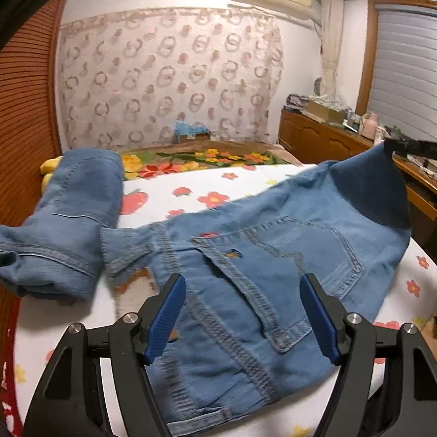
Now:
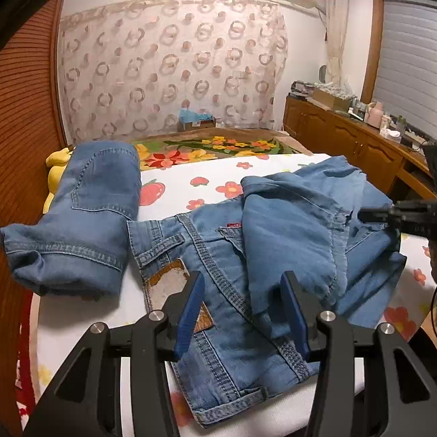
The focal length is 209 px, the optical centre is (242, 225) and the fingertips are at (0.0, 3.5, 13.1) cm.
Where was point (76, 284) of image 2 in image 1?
[50, 287]
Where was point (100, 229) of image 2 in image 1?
[75, 235]
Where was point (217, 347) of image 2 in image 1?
[179, 361]
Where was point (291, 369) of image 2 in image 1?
[258, 390]
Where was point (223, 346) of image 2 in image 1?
[184, 360]
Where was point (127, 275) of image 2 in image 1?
[101, 281]
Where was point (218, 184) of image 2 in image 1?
[201, 195]
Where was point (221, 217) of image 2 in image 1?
[196, 227]
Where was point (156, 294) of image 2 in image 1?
[124, 302]
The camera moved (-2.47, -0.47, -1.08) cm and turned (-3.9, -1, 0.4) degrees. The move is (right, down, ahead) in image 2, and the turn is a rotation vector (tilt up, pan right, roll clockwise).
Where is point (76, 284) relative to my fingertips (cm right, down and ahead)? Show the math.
In image 1: (50, 287)
Lens distortion: too large to triangulate
Estimated depth ≈ 14.6 cm
Right of the camera ≈ -15.7 cm
Down from the camera ≈ 5.6 cm
From the fingertips = (right, down, depth) − fingertips = (-15.7, 5.6, 14.6) − (0.0, 3.5, 13.1) = (-15.7, 2.1, 1.5) cm
Between the fingers? no
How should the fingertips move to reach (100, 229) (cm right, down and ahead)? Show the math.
In image 1: (75, 235)
Lens distortion: too large to triangulate
Estimated depth ≈ 18.3 cm
Right of the camera ≈ -15.0 cm
Down from the camera ≈ 0.4 cm
From the fingertips = (right, down, depth) − fingertips = (-15.0, 0.4, 18.3) − (0.0, 3.5, 13.1) = (-15.0, -3.1, 5.2) cm
Between the fingers? no
